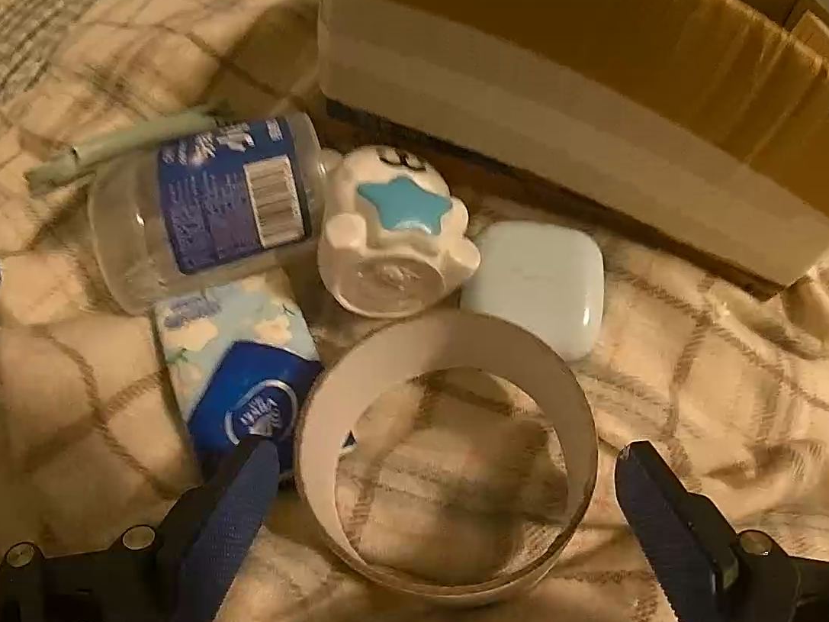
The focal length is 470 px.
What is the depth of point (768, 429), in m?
0.149
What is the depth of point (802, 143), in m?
0.110
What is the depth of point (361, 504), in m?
0.129
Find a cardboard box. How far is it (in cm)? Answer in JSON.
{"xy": [523, 12], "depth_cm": 11.3}
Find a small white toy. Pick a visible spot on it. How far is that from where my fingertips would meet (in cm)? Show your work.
Where the fingertips would meet: pixel (452, 440), depth ~ 12.9 cm
Small white toy: pixel (396, 250), depth ~ 13.6 cm
Ahead = object depth - fingertip depth = 13.6 - 12.9 = 0.7 cm
Right of the fingertips ~ -1.6 cm
Down from the fingertips ~ -5.4 cm
Distance = sqrt(ahead**2 + right**2 + down**2) = sqrt(0.7**2 + (-1.6)**2 + (-5.4)**2) = 5.7 cm
